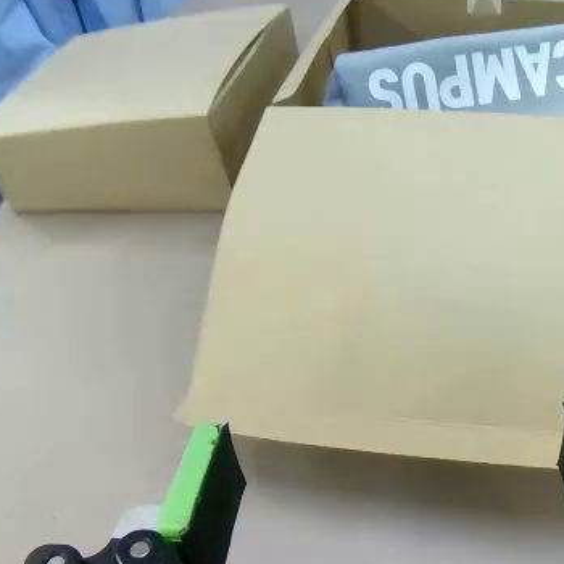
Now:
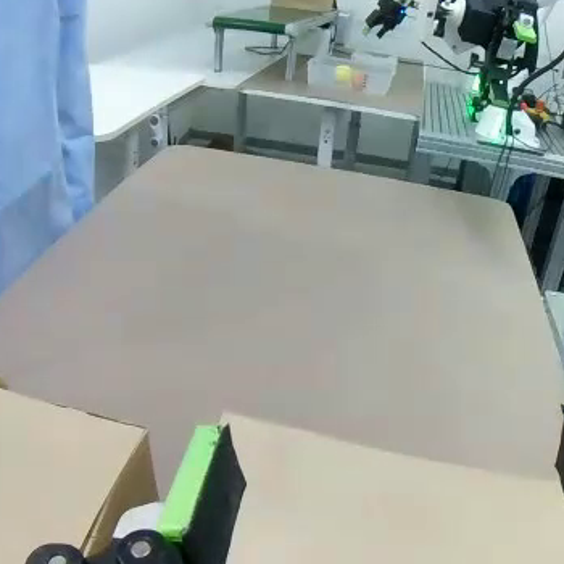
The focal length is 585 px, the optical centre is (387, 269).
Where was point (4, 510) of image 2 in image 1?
[188, 43]
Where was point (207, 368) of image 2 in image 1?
[320, 21]
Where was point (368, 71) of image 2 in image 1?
out of view
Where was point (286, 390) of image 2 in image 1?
hidden
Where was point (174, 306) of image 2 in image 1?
out of view
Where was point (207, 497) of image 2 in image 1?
on the gripper
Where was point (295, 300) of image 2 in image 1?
out of view
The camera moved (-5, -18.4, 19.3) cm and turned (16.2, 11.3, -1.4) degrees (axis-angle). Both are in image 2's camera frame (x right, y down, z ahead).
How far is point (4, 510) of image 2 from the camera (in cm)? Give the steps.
In image 1: (188, 43)
Lens distortion: too large to triangulate
Depth: about 22.9 cm
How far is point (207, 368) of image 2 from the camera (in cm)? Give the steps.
In image 1: (320, 21)
Lens distortion: too large to triangulate
Depth: about 45.4 cm
